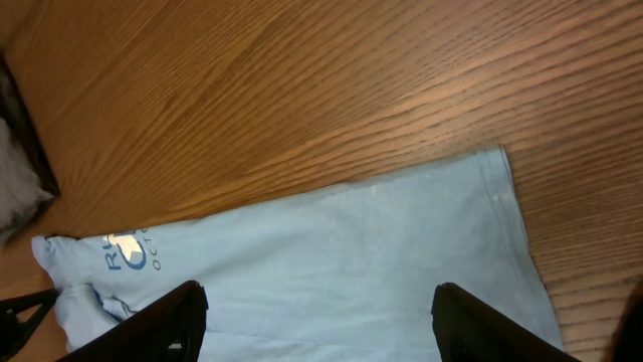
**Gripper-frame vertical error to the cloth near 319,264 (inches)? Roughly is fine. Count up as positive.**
-5

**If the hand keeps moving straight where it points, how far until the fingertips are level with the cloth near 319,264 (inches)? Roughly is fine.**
7

